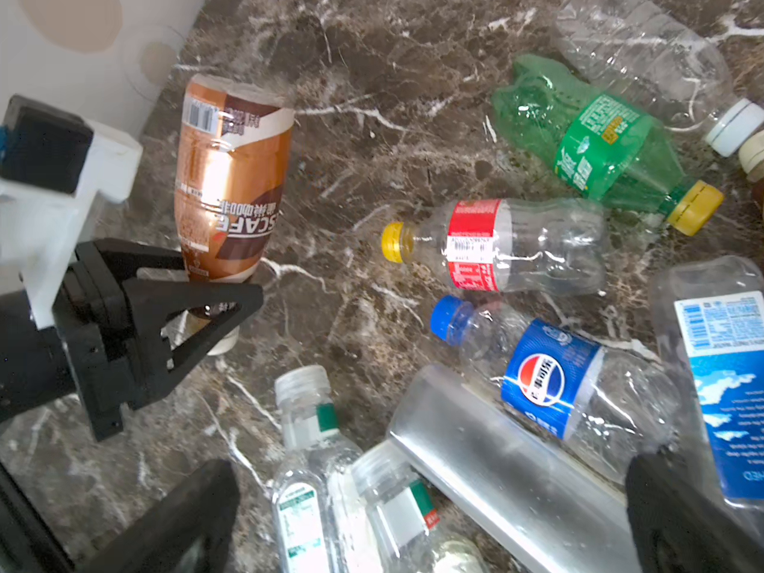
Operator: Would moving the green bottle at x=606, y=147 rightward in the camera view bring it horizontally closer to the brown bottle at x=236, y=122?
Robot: no
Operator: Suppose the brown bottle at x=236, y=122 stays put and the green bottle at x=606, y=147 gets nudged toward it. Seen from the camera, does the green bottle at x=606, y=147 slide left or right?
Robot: left
